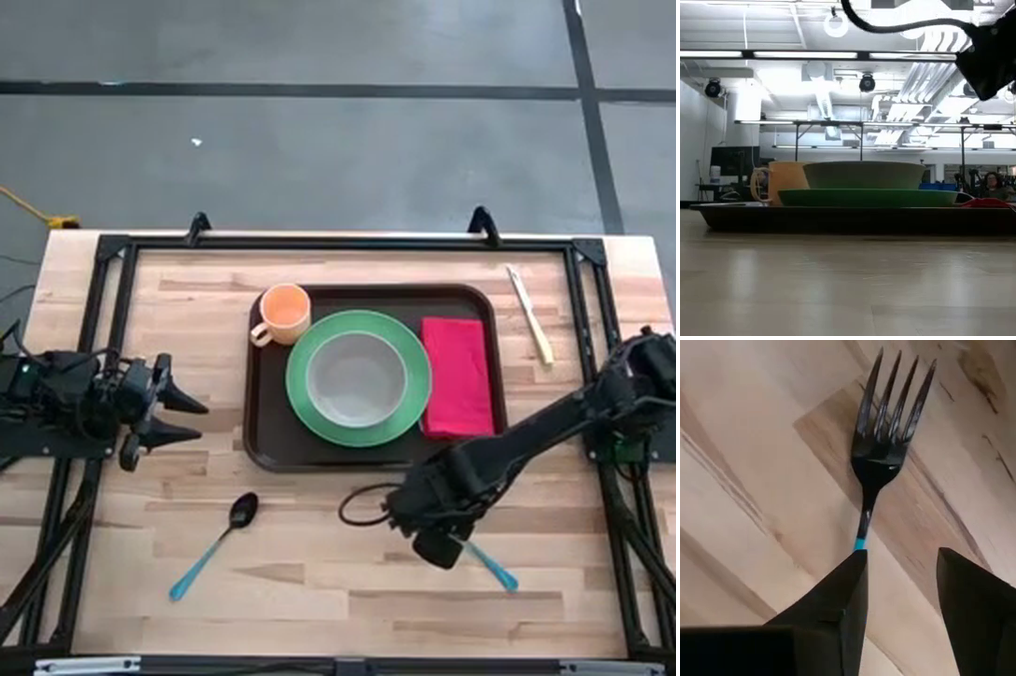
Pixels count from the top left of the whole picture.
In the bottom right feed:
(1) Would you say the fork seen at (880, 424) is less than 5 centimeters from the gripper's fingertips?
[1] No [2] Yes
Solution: 1
